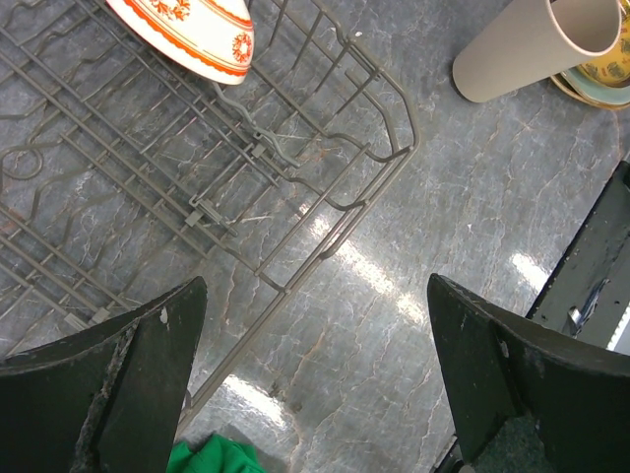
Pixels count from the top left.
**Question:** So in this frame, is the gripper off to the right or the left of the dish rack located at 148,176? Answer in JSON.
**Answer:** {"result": "right"}

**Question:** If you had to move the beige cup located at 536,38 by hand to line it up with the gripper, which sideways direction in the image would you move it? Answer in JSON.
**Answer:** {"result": "left"}

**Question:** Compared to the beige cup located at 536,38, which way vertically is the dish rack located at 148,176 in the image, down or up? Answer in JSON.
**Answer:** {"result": "down"}

